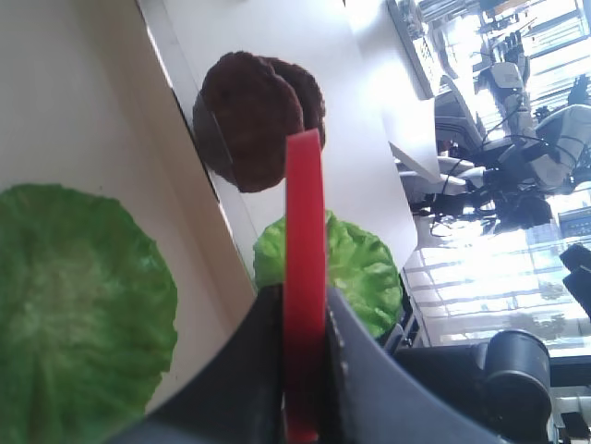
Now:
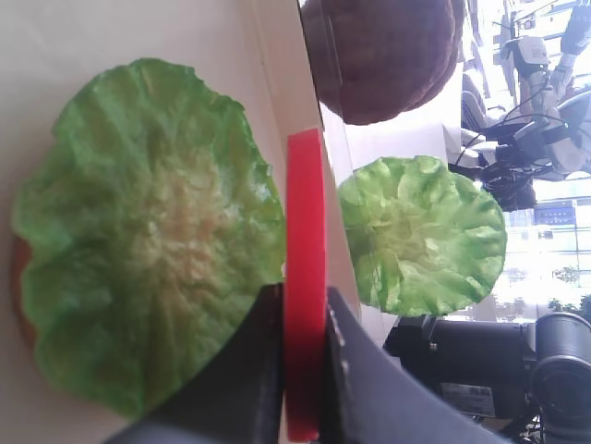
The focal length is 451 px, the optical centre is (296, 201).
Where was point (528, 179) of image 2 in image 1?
[518, 200]
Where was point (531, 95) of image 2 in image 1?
[506, 117]
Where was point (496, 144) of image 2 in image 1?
[483, 169]
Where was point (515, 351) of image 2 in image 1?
[464, 370]
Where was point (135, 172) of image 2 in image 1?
[12, 268]
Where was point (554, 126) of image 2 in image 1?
[530, 144]
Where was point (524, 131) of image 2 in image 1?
[507, 154]
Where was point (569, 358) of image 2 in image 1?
[512, 372]
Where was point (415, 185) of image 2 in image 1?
hidden
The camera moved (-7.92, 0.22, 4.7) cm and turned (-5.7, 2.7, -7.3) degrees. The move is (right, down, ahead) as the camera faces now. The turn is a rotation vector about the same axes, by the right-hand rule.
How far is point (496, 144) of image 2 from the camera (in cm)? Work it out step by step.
In image 1: (483, 169)
Lens distortion: small
Corrected for the turn = (483, 169) rotated by (5.7, -2.7, 7.3) degrees = (466, 147)
Parallax in x = 466 - 496 = -30 px
Pixels from centre = 466 - 296 = 170 px
Depth = (focal length * move right - pixels from centre * move ahead) / parallax = (451 * (-7.92) - 170 * 4.7) / (-30) = (-3571.92 - 799) / (-30) = -4370.92 / (-30) = 145.7 cm
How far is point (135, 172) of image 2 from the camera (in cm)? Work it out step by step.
In image 1: (12, 268)
Lens distortion: small
Corrected for the turn = (12, 268) rotated by (5.7, -2.7, 7.3) degrees = (-20, 185)
Parallax in x = -20 - 135 = -155 px
Pixels from centre = -20 - 296 = -316 px
Depth = (focal length * move right - pixels from centre * move ahead) / parallax = (451 * (-7.92) - (-316) * 4.7) / (-155) = (-3571.92 - (-1485.2)) / (-155) = -2086.72 / (-155) = 13.5 cm
